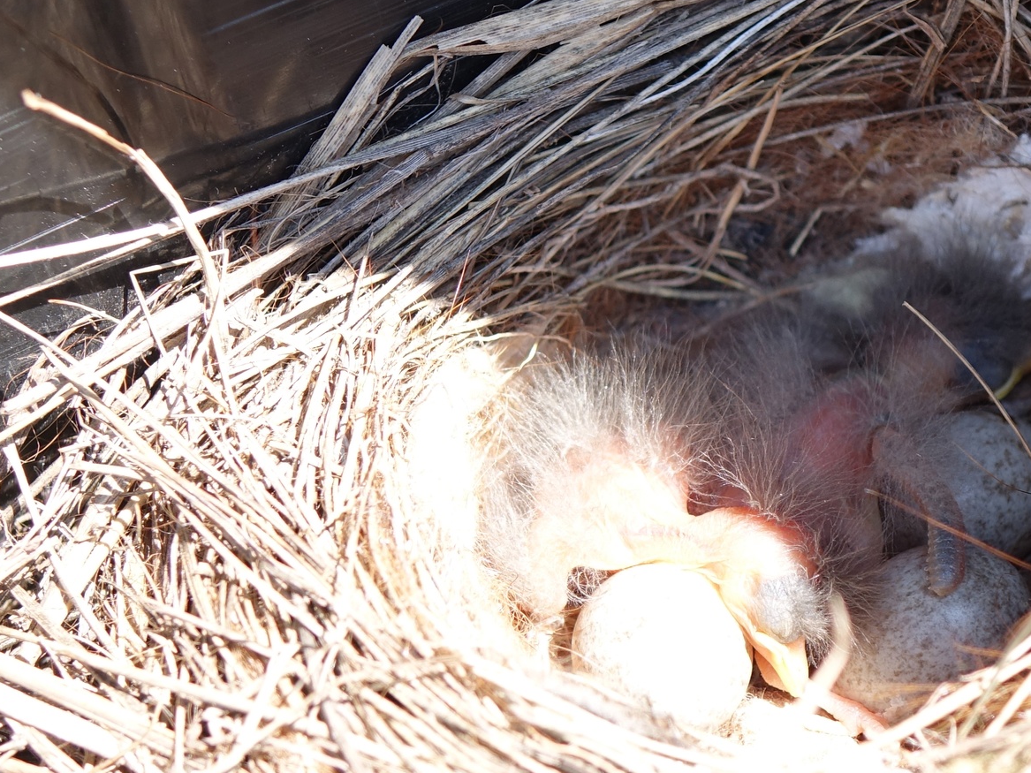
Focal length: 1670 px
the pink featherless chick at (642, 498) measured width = 3 cm
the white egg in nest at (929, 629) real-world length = 2 cm
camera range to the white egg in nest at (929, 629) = 14 cm
